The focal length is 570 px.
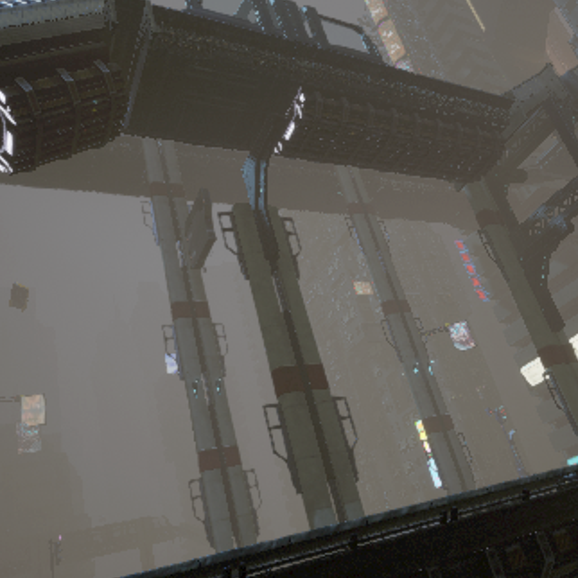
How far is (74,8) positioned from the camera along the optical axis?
20.0 m

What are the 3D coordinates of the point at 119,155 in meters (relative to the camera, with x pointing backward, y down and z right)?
(-41.48, -9.22, -11.55)

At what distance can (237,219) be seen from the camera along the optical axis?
25652 millimetres

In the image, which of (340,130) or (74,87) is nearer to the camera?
(74,87)

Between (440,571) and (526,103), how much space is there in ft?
92.7

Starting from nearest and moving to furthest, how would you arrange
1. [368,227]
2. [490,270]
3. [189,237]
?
[189,237] → [368,227] → [490,270]

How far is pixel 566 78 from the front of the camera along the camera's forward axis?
1261 inches

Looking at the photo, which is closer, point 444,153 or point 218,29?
point 218,29

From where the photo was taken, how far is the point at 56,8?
19.7 meters

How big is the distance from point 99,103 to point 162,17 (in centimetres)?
384

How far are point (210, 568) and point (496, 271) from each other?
202ft

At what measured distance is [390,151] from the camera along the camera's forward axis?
2650cm

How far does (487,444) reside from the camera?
74745 mm

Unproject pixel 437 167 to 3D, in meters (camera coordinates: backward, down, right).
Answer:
(-28.27, -5.98, 7.45)

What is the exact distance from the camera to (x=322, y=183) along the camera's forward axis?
49365mm

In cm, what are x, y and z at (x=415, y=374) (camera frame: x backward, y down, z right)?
(-3882, 590, 887)

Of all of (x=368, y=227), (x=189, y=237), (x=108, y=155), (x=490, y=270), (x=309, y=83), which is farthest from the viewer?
(x=490, y=270)

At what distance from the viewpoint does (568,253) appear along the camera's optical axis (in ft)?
180

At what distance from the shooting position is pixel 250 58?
22248mm

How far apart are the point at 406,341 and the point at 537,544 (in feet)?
99.0

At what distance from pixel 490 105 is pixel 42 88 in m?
20.4

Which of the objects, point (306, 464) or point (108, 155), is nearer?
point (306, 464)

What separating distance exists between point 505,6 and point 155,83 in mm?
62182
